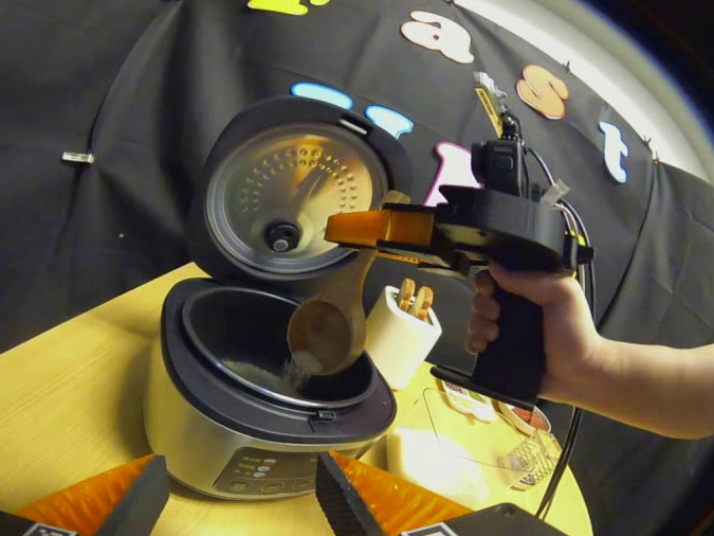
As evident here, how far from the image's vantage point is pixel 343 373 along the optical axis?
36.1 centimetres

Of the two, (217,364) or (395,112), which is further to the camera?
(395,112)

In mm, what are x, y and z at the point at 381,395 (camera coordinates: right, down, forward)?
(30, 137, 309)

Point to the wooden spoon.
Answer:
(330, 326)

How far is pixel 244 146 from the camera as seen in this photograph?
29.3 centimetres

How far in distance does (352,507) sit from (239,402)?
140 mm

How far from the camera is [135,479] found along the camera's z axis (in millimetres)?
84

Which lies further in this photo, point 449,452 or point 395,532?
point 449,452

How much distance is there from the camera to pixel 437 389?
0.752 m

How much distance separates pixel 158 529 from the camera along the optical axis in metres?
0.162

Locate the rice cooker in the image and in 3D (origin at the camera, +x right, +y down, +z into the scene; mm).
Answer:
(254, 415), at (-63, 111, 197)

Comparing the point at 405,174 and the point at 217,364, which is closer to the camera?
the point at 217,364

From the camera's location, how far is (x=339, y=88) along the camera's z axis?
2.651 ft

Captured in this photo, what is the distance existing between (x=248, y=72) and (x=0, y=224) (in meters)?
0.772

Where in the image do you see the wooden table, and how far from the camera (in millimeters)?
(42, 415), 188 millimeters

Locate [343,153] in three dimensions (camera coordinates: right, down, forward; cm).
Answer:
(-0.7, -13.7, 34.3)

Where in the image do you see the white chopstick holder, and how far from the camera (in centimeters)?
[403,337], 61.9 centimeters

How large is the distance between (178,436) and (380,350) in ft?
1.563

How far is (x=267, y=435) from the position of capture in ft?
0.618

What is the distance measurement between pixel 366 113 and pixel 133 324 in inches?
31.42

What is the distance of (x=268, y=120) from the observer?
0.913 ft
